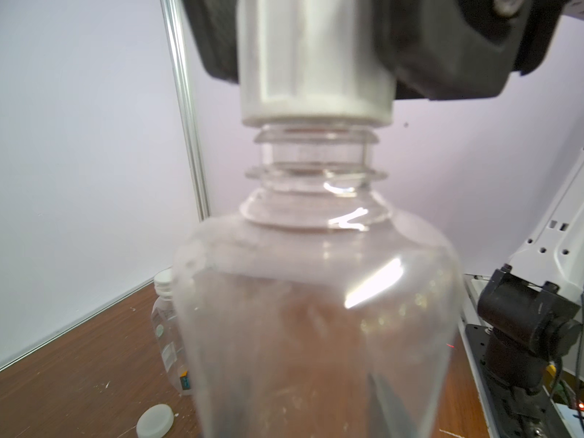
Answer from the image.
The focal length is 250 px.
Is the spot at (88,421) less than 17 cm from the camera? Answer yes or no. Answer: No.
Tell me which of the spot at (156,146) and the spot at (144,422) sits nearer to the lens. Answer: The spot at (144,422).
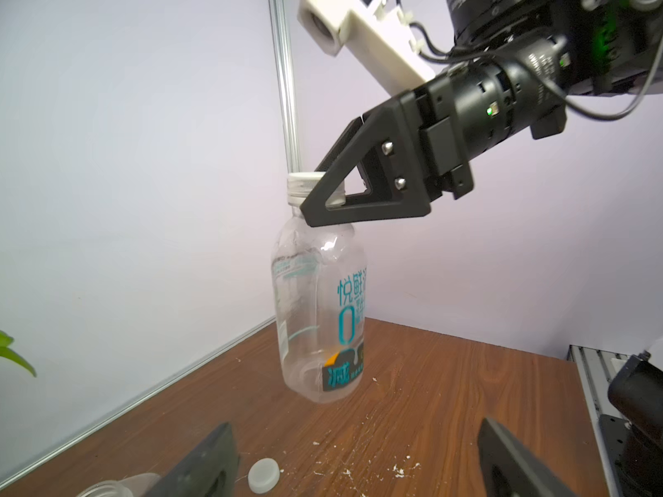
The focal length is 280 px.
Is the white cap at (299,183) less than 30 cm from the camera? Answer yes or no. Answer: Yes.
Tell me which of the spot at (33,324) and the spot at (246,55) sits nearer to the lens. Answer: The spot at (33,324).
